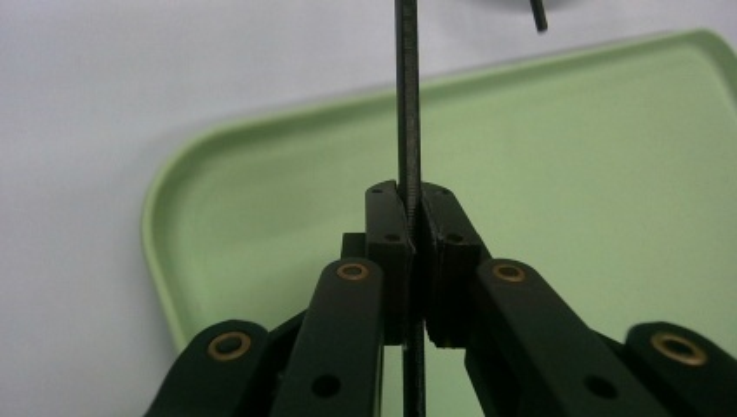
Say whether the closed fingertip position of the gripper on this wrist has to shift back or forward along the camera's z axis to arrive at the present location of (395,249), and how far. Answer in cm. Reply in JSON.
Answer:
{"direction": "back", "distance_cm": 3.3}

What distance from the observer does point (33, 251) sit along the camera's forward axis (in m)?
0.11

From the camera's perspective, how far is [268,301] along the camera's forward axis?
12.4cm

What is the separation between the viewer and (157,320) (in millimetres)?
115

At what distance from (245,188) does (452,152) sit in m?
0.09

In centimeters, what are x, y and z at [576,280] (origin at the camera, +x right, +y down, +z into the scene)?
(9.7, 3.4, 17.5)

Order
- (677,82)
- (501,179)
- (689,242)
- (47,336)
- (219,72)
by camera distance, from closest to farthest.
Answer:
(47,336), (219,72), (501,179), (689,242), (677,82)

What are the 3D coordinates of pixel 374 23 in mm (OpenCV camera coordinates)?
(3, -84, 171)

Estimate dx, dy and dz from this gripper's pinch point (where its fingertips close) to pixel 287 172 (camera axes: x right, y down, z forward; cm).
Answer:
(-3.9, -1.5, 2.4)

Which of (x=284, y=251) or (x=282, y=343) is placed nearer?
(x=282, y=343)

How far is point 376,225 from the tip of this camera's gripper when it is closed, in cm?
2.7

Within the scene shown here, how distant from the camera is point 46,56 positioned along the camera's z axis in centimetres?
11.9

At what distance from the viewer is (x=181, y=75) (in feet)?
0.44

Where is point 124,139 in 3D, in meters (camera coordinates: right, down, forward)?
(-0.080, -0.023, 0.122)

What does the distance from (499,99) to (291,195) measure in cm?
11.4

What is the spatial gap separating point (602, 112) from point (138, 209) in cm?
23.1

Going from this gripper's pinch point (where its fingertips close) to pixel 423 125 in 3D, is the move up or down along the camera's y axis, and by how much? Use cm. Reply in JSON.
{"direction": "up", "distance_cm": 3.8}

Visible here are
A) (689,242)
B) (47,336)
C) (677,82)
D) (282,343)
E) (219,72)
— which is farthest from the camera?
(677,82)

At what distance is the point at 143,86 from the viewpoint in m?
0.13

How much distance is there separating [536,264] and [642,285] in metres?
0.07

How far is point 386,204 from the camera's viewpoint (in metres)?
0.10

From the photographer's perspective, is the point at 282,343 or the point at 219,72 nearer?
the point at 282,343

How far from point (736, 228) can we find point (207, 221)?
1.000 feet

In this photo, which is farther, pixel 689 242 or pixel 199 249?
pixel 689 242

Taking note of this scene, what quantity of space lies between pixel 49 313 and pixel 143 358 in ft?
0.09

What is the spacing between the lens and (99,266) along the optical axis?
11.3 cm

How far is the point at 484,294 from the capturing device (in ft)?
0.23
